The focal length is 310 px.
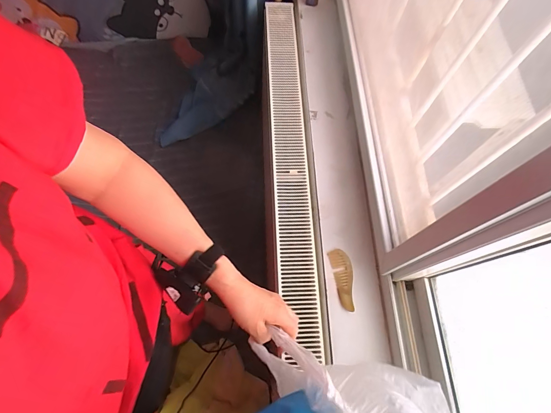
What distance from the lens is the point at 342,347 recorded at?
66.1 cm

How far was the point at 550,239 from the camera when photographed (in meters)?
0.365

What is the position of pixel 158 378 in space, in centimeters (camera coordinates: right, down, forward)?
(-15.9, 23.2, 42.1)

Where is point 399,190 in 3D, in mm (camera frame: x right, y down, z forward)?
(272, -35, 681)

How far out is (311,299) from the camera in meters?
0.720

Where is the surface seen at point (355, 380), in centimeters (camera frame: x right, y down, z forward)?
(10.5, 22.9, 40.9)

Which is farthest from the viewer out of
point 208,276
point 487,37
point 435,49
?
point 487,37

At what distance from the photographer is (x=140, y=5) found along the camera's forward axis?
1.407 meters

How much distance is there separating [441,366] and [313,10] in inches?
41.99

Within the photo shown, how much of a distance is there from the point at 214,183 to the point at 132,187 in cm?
103.8

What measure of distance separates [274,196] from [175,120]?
2.764ft

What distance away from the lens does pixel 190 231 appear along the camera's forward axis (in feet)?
1.321

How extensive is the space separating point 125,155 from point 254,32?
3.301 feet

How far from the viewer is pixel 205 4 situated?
4.494 ft

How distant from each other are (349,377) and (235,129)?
1.206 metres

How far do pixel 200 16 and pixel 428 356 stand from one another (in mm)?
1550

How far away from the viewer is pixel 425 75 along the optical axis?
0.813 m

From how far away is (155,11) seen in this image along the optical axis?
4.695 feet

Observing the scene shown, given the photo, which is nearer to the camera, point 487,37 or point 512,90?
point 512,90

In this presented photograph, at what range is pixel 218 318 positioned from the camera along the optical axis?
4.030 feet

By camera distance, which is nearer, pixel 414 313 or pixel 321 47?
pixel 414 313

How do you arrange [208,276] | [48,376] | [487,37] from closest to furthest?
[48,376] → [208,276] → [487,37]

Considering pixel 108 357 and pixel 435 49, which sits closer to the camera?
pixel 108 357
